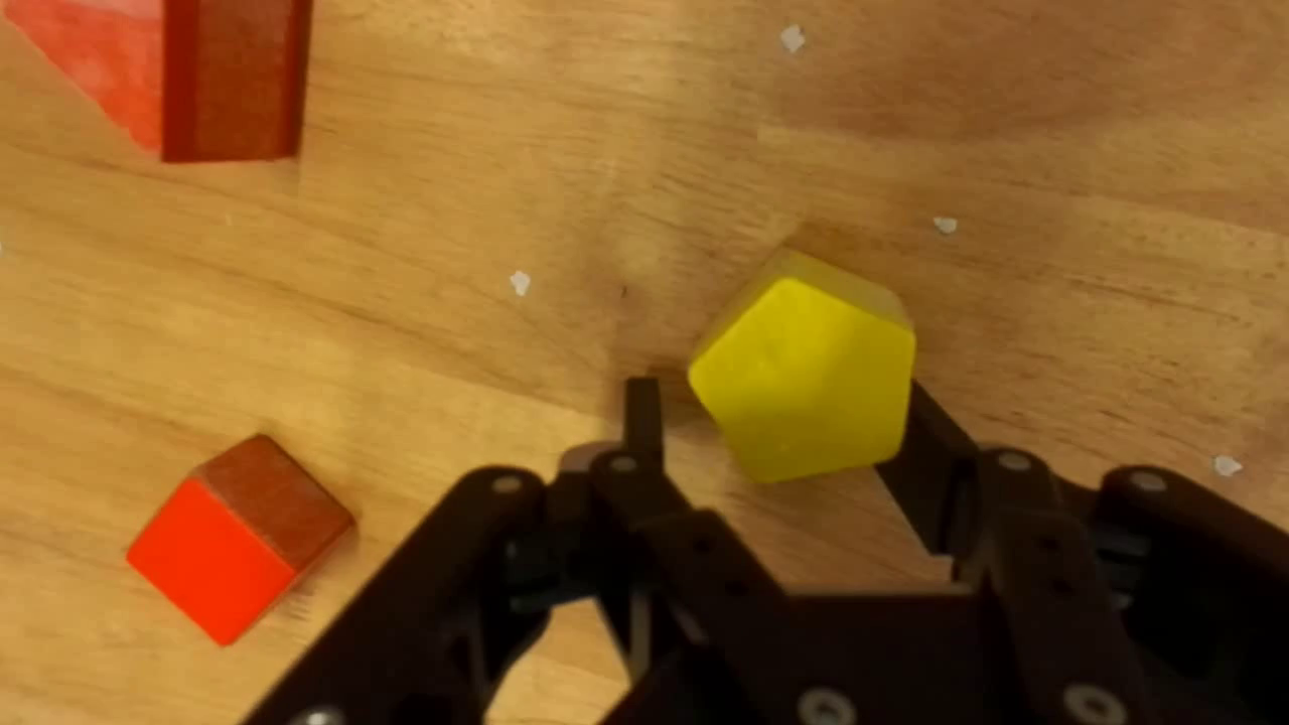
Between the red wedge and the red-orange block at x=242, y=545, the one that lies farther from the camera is the red-orange block.
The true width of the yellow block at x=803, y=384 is 4 cm.
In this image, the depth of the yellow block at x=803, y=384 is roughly 14 cm.
